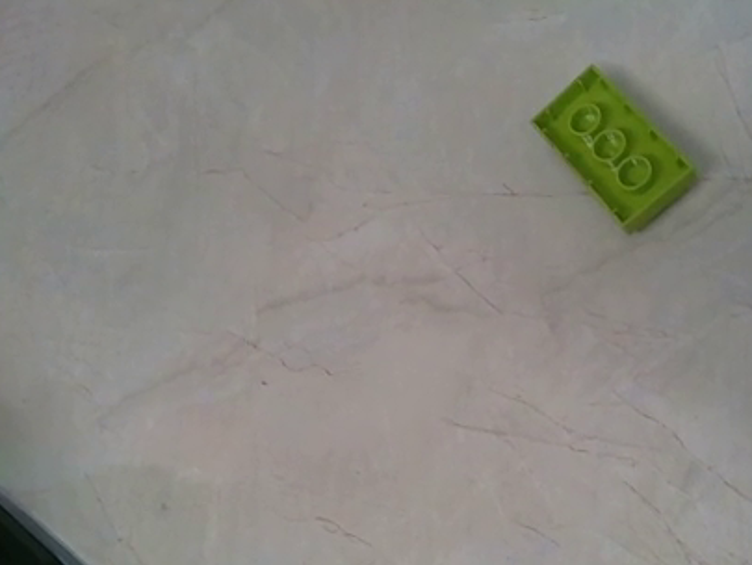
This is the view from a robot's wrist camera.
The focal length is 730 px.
Q: Would the lime green brick at pixel [626, 158] need to be nudged right or left to be horizontally centred in the image?
A: left
Q: I'm curious, is the lime green brick at pixel [626, 158] wider than 7.1 centimeters? Return a boolean.
A: false
